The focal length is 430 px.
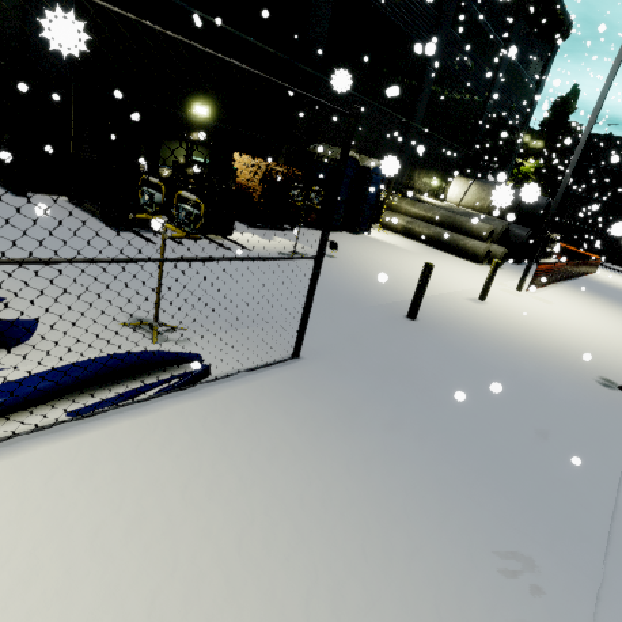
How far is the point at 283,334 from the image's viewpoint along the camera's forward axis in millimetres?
6480

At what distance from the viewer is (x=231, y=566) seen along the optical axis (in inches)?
109

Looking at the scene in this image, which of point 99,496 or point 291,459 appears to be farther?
point 291,459

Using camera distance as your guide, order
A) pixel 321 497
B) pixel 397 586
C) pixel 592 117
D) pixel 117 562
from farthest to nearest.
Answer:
pixel 592 117 > pixel 321 497 > pixel 397 586 > pixel 117 562

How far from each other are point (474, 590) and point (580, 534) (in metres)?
1.56

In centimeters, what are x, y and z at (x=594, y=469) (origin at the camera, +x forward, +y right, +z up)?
(480, 345, -193)

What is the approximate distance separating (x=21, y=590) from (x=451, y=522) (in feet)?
9.86

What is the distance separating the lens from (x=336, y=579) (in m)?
2.80

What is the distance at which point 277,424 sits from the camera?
4.33 meters

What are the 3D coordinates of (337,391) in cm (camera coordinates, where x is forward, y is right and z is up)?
(522, 34, -100)

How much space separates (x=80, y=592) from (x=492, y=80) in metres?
31.0

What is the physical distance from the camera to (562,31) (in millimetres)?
27509

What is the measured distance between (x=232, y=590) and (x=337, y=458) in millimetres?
1617

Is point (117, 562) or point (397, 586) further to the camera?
point (397, 586)

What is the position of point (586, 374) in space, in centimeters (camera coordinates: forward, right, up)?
(812, 555, -127)

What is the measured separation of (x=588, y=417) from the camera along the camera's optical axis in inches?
244

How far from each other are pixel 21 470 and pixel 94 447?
0.48 metres

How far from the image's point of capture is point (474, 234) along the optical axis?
1987 cm

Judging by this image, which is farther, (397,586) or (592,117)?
(592,117)

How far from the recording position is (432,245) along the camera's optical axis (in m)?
20.8

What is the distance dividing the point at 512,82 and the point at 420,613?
1316 inches

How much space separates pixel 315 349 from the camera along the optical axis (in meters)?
6.25

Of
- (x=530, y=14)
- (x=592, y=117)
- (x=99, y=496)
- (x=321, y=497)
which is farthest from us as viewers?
(x=530, y=14)
